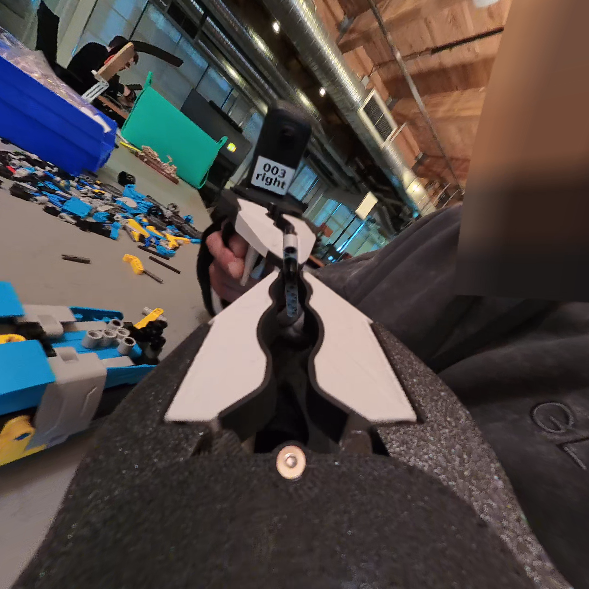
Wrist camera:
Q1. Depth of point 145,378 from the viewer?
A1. The camera is 2.9 inches from point 145,378.

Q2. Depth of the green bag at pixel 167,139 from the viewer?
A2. The camera is 49.2 inches from the green bag at pixel 167,139.

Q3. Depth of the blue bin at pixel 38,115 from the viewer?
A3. The camera is 15.2 inches from the blue bin at pixel 38,115.

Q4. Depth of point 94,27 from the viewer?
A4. The camera is 181.6 inches from point 94,27.

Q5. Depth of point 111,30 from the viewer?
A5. The camera is 185.7 inches from point 111,30.

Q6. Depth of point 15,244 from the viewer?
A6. The camera is 9.2 inches from point 15,244.

